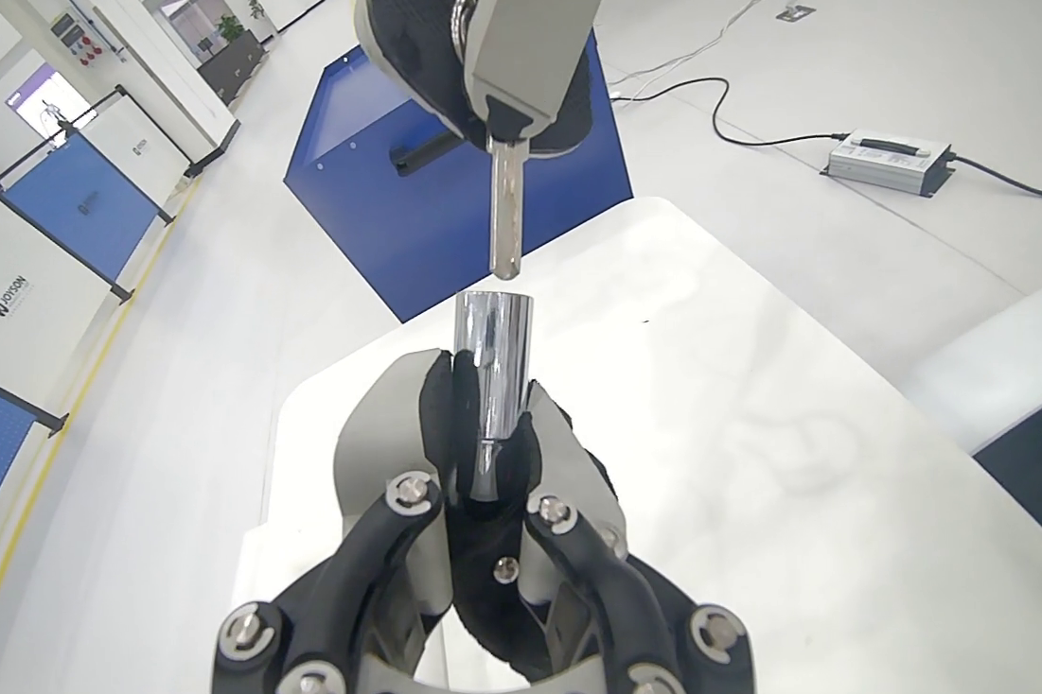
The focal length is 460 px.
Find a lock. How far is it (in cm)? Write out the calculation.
Position in the image: (490, 364)
Opposite edges: (481, 498), (494, 292)
Size in the image = √((494 - 481)² + (498 - 292)²) = 206 px
True size ≈ 5.0 cm
Distance from the camera = focal length · true size / size in the image = 460 · 5.0 / 206 = 11.2 cm
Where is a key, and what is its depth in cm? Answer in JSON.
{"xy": [505, 212], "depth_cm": 11.0}
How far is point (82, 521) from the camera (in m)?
1.971
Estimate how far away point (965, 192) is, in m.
1.040
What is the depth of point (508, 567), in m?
0.107
